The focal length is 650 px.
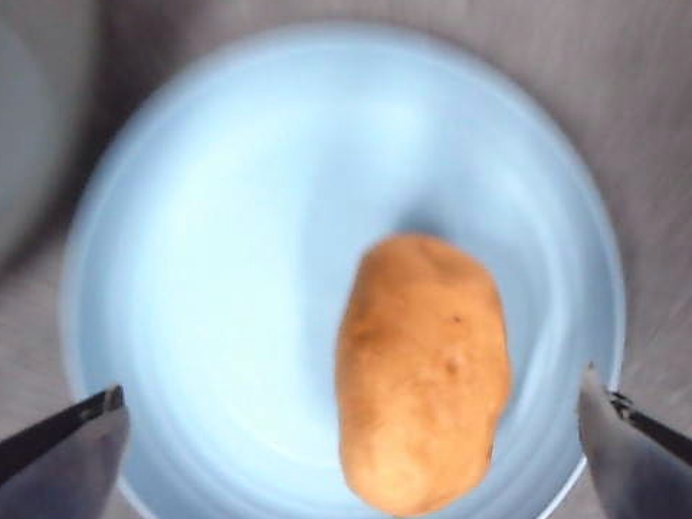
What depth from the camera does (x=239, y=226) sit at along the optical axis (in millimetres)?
259

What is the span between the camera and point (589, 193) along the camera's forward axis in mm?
227

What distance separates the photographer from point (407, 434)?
0.653 ft

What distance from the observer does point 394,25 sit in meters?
0.262

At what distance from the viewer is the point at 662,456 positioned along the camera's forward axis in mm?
102

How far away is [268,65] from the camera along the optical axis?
0.243m

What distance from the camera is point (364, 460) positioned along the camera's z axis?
200 mm

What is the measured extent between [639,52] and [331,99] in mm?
120

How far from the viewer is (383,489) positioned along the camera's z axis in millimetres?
201

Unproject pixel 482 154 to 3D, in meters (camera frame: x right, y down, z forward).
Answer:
(0.052, -0.040, 0.247)

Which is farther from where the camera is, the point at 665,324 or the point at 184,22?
the point at 184,22

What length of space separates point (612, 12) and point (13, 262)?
26.0 centimetres

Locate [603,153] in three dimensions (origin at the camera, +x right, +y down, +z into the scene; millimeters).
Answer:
(99, -41, 251)

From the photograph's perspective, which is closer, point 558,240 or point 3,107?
point 3,107

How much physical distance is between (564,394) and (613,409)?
12.4 cm

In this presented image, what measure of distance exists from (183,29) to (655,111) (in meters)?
0.190

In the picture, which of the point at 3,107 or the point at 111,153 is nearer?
the point at 3,107

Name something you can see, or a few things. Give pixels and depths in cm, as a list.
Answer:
- potato (423, 373): 19.8 cm
